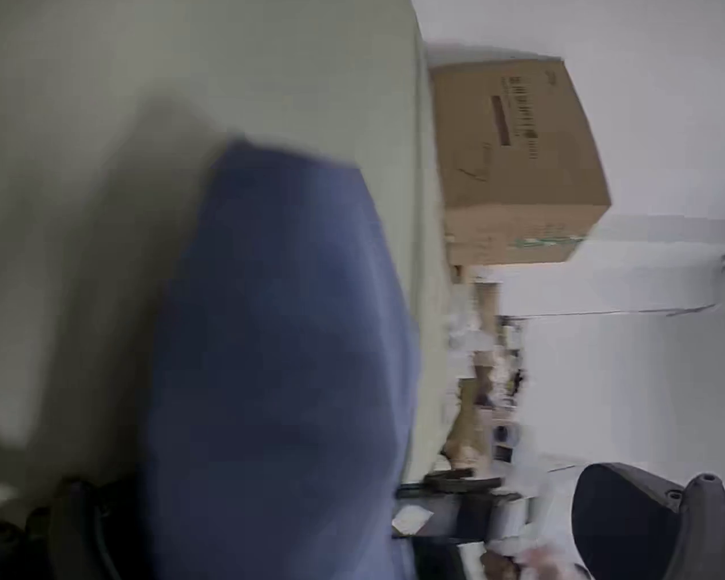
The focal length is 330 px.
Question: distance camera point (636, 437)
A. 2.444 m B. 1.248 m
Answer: A.

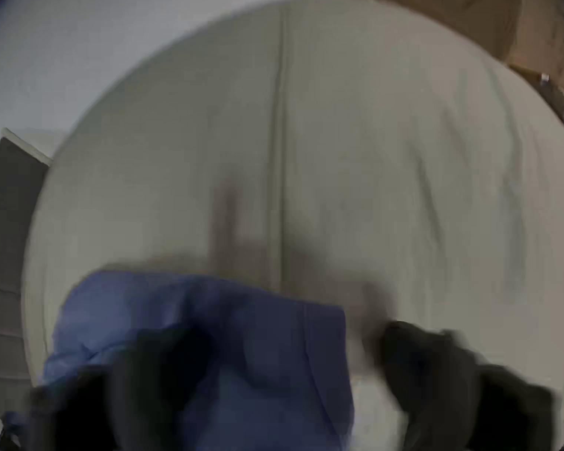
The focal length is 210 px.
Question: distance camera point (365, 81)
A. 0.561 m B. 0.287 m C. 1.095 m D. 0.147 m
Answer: D.

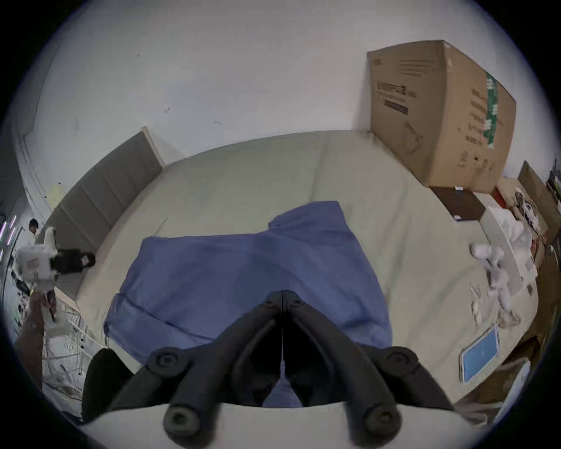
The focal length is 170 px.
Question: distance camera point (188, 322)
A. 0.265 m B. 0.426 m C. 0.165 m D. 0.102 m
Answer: A.

